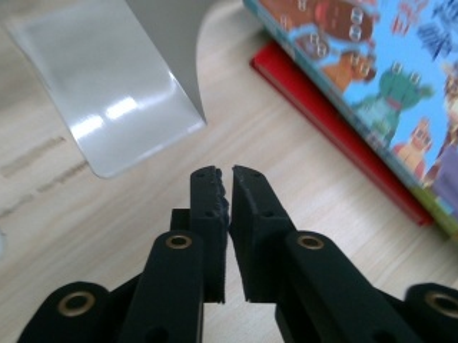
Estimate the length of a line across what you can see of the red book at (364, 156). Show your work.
Physical span ≈ 17.7 cm
Edges: (259, 51), (431, 222)
Span in the image = sqrt((431 - 259)^2 + (222 - 51)^2) = 243 px
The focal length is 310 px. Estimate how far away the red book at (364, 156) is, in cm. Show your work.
Depth = focal length * physical span / span in the image = 310 * 17.7 / 243 = 22.6 cm
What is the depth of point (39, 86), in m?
0.219
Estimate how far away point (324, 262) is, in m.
0.064
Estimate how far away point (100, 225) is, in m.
0.199
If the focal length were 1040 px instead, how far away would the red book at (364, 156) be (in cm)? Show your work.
Depth = focal length * physical span / span in the image = 1040 * 17.7 / 243 = 75.8 cm
